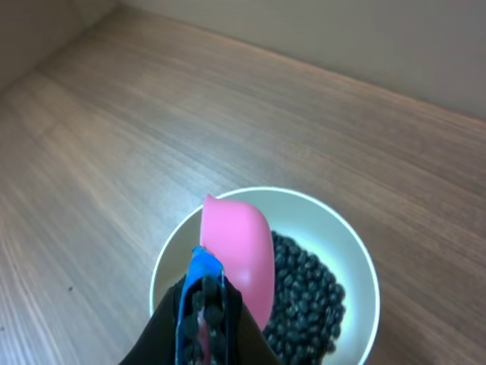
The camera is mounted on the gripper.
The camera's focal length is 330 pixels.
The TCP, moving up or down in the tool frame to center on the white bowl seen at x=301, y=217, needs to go 76 millimeters down.
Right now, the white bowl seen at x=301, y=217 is 211 millimeters from the gripper tips.
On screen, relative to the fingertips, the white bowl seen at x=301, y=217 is higher.
